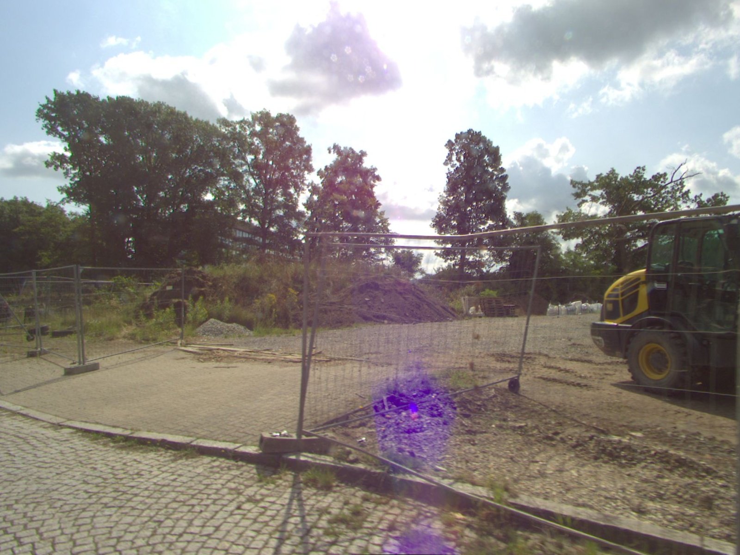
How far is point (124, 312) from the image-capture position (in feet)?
55.2

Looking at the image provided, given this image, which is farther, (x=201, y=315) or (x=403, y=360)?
(x=201, y=315)

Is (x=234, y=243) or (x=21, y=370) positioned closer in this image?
(x=21, y=370)

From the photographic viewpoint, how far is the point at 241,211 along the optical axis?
199ft

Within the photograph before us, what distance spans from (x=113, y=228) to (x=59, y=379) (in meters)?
59.6

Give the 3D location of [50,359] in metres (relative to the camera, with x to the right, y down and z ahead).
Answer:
(-6.96, 1.73, 10.41)

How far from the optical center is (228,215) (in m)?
68.5

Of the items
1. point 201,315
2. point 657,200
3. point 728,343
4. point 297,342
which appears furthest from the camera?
point 657,200

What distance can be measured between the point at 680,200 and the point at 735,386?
5106 centimetres

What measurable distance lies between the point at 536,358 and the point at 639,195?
2342 inches

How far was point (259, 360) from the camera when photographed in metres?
9.43

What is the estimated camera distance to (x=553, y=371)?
8176mm

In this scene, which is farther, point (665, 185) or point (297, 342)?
point (665, 185)

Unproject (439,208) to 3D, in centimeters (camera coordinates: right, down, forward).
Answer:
(935, -888, 6036)

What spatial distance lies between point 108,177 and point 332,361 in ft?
215

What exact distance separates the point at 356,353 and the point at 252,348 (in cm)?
264

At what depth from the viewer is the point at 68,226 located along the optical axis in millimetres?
71576

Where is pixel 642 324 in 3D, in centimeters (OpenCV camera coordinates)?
(424, 71, 678)

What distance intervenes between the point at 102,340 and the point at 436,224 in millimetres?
49569

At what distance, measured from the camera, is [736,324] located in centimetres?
538

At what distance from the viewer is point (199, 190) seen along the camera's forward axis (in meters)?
65.2

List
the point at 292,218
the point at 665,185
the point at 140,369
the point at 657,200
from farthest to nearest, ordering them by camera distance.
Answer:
the point at 292,218, the point at 665,185, the point at 657,200, the point at 140,369

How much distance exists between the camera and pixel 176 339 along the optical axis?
1319cm
